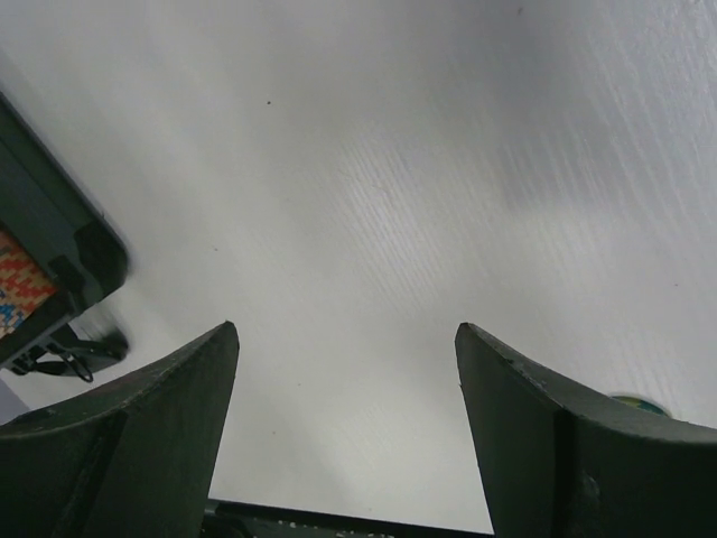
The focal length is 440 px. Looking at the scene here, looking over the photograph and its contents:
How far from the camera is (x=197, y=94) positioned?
0.221 m

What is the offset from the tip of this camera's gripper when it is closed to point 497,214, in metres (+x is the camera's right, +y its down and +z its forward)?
(0.063, -0.045, 0.038)

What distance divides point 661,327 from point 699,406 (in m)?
0.046

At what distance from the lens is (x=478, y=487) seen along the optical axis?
292mm

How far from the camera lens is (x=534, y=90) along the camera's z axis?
15.6 cm

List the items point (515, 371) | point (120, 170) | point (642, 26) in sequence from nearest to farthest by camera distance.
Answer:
point (515, 371) → point (642, 26) → point (120, 170)

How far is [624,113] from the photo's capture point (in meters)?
0.148

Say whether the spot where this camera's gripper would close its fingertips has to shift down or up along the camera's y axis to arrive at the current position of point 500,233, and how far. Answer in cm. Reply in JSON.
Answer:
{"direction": "up", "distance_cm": 3.7}

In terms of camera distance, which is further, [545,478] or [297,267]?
[297,267]

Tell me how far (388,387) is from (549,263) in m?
0.133

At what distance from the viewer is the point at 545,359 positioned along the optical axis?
21.6 cm

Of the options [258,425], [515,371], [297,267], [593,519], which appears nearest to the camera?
[593,519]

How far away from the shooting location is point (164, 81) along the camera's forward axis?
8.91 inches

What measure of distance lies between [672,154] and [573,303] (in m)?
0.071

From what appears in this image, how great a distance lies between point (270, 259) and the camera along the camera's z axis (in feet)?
0.859

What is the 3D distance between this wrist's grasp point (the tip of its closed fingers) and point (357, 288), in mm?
96

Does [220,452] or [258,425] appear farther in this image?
[220,452]

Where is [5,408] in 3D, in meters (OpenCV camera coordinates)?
(-0.563, 0.216, 0.692)

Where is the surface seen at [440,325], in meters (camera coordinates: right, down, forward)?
(0.044, 0.028, 0.232)

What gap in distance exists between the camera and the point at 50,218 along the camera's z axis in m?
0.288

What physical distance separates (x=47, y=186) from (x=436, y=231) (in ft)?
0.868

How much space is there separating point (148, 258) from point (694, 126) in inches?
12.51

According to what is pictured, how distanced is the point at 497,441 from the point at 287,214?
0.545 ft

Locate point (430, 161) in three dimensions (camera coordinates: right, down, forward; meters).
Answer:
(0.031, -0.047, 0.187)

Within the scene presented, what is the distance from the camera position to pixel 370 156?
0.198 metres

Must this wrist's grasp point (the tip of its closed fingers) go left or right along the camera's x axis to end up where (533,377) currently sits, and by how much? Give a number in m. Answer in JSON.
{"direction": "right", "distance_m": 0.042}
